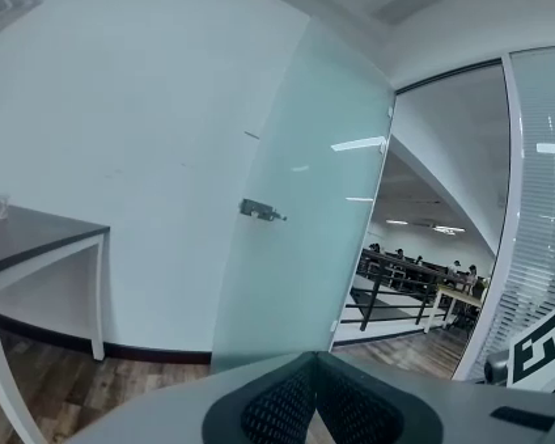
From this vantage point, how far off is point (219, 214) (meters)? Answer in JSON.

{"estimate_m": 1.17}

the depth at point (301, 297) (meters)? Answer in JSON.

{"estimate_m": 1.30}

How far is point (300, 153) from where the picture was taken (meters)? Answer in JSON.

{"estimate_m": 1.25}

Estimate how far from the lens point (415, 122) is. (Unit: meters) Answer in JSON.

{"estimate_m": 2.05}

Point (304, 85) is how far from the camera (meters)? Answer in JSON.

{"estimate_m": 1.24}

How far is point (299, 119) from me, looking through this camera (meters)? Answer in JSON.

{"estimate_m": 1.24}

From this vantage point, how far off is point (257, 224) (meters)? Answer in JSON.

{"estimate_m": 1.16}

